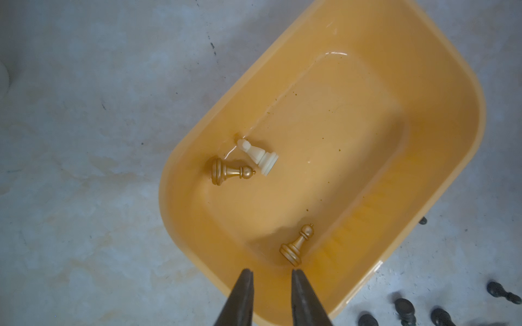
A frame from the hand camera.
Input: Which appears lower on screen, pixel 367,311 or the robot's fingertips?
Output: pixel 367,311
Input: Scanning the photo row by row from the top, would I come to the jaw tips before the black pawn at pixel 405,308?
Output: yep
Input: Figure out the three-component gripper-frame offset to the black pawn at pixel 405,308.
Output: right: 5.8 in, down: 4.8 in, forward: 1.8 in
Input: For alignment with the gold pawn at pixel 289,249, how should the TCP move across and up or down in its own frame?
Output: right: 1.0 in, down: 2.5 in
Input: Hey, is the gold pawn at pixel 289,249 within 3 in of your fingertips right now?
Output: nope
